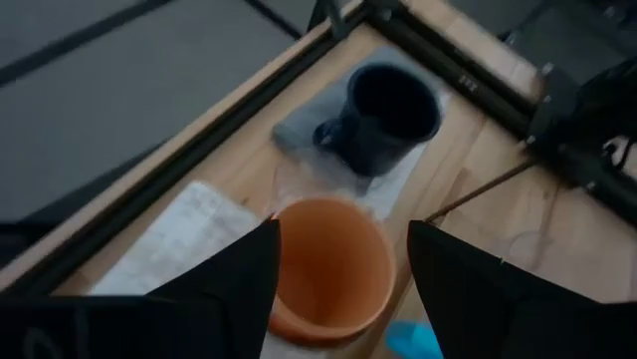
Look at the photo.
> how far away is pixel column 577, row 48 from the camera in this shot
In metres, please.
~2.286 m
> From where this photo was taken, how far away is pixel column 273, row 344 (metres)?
~0.268 m
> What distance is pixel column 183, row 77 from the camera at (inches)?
~53.5 in
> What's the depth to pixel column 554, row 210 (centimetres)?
~45.6 cm
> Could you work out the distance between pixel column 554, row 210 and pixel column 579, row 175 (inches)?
~2.5 in
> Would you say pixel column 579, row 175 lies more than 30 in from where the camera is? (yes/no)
No
